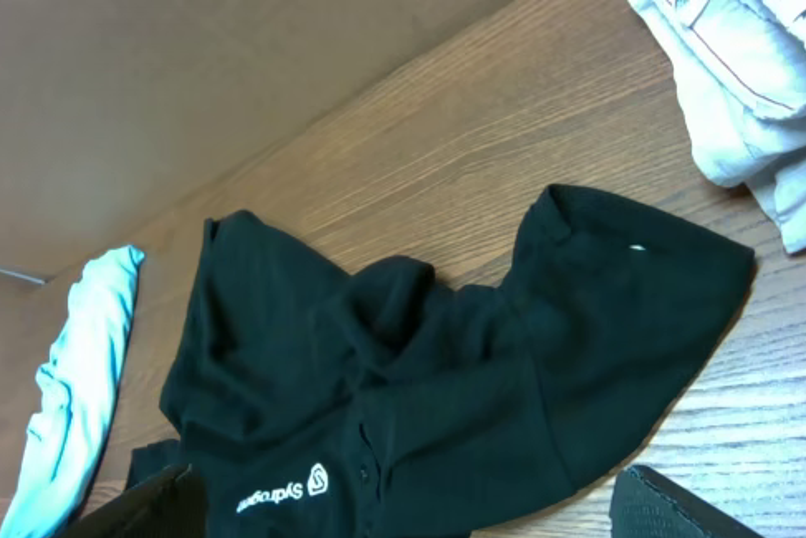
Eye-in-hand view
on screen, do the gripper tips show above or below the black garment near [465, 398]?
below
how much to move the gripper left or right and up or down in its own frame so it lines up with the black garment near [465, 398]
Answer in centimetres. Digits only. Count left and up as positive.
[-3.2, -10.6]
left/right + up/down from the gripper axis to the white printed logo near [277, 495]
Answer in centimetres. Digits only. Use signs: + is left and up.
[+10.2, -23.9]
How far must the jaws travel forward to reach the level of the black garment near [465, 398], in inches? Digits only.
7.0
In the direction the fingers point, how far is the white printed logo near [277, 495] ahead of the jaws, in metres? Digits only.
0.238
